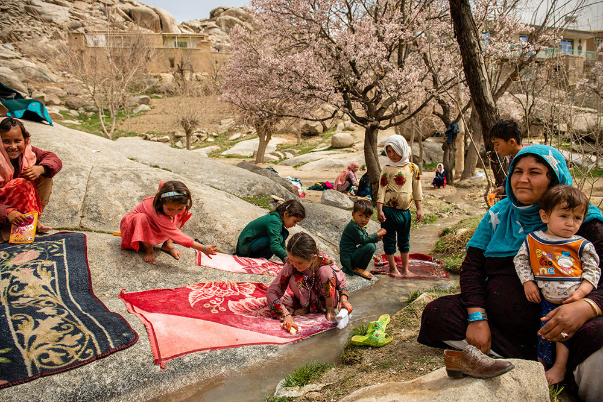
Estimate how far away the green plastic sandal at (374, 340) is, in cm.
310.0
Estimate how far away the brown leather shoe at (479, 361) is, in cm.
187.4
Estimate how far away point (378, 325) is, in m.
3.246
